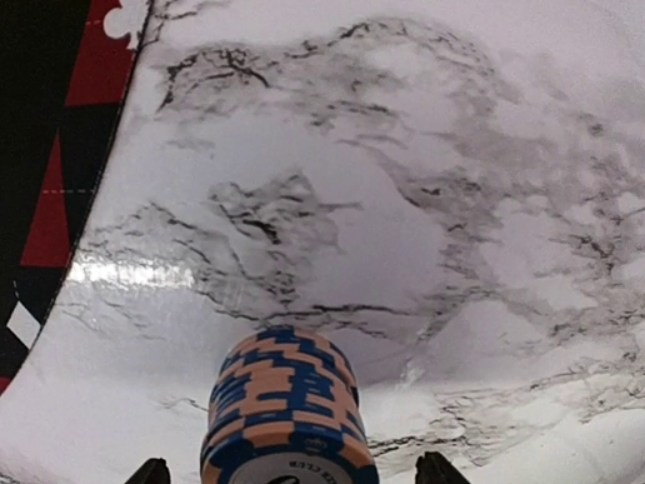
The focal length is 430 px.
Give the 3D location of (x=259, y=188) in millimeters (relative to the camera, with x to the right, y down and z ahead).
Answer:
(-15, -13, 103)

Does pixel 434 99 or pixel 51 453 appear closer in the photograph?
pixel 434 99

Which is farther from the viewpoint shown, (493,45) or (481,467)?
(481,467)

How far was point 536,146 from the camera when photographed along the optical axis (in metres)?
0.104

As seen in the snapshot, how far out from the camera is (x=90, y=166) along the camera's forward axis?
3.76 inches

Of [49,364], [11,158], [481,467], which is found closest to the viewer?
[11,158]

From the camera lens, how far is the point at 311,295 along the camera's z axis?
0.370 ft

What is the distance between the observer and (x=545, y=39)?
95 mm

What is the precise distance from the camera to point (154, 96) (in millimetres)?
94

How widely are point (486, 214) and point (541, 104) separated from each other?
0.110 ft

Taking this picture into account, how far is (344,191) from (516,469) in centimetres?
13.1

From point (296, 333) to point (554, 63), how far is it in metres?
0.101

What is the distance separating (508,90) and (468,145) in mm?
18

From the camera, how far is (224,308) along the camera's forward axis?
112 millimetres

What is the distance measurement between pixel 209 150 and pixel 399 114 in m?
0.046

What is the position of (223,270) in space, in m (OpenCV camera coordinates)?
(-0.026, 0.007, 0.109)

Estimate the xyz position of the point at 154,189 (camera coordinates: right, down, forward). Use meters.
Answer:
(-0.041, -0.013, 0.101)

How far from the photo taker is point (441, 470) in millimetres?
81

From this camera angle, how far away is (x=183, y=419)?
0.406ft

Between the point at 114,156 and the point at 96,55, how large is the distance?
2.6 cm

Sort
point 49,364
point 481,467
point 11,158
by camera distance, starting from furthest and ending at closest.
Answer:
1. point 481,467
2. point 49,364
3. point 11,158

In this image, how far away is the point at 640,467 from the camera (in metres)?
0.157

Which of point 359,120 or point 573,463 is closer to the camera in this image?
point 359,120
